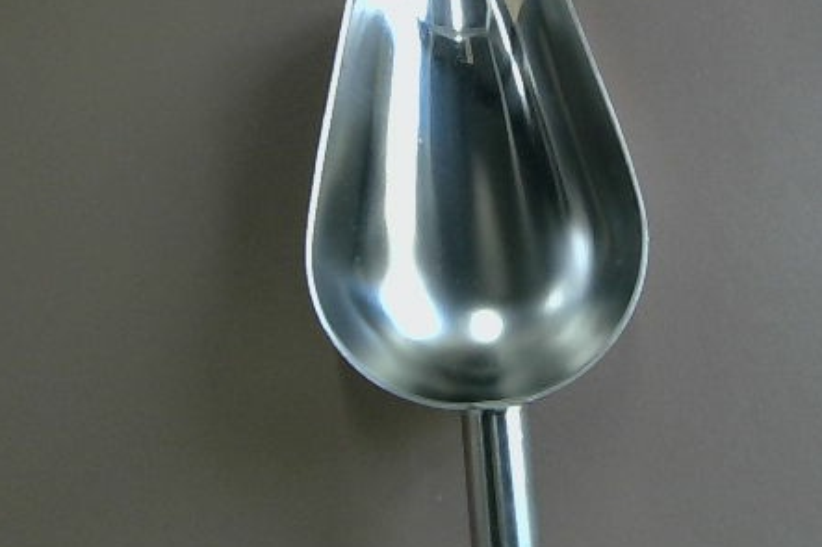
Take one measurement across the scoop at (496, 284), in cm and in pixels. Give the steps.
Physical size: about 9.4 cm
Edge pixels: (310, 284), (641, 284)
Size in the image = 641 - 310 = 331 px
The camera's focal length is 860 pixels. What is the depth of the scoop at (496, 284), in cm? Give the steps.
Distance = focal length * physical size / size in the image = 860 * 9.4 / 331 = 24.4 cm
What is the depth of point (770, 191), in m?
0.287
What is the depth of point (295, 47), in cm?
29.6
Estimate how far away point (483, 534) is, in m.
0.237
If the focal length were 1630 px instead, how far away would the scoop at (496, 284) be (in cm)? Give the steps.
Distance = focal length * physical size / size in the image = 1630 * 9.4 / 331 = 46.3 cm
